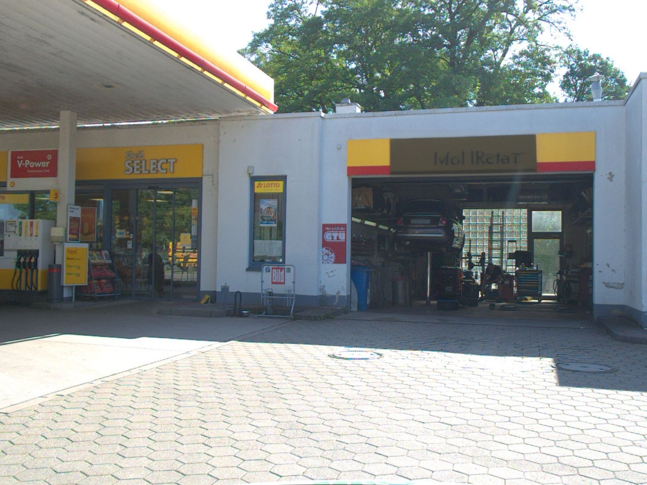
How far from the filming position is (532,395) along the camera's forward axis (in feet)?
22.5

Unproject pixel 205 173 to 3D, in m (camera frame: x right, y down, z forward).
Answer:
(-2.99, -1.66, 16.53)

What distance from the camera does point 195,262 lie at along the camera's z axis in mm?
17088

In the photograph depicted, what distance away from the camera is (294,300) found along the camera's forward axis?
50.5ft

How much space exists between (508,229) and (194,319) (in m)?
13.0

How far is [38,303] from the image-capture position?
15.9 m

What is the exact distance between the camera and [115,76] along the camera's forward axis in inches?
514

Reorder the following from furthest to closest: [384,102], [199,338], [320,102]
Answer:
1. [320,102]
2. [384,102]
3. [199,338]

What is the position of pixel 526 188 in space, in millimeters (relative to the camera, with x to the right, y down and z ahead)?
(7056, -1784, 22636)

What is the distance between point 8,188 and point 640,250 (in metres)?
14.7

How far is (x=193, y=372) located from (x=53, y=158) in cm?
1051

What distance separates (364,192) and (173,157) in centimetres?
499

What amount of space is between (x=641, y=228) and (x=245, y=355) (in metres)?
7.78

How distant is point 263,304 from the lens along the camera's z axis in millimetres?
15409

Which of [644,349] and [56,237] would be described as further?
[56,237]

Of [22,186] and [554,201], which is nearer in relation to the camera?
[22,186]

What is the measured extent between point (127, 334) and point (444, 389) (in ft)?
21.0

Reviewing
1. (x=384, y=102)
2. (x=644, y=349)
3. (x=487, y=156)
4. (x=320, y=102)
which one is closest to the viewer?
(x=644, y=349)

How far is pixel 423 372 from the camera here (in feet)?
26.3

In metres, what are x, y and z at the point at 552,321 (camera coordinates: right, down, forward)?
(4.90, 1.61, 13.95)

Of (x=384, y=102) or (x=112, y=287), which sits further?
(x=384, y=102)

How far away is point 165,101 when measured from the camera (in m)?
15.0

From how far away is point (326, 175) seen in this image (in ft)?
51.1
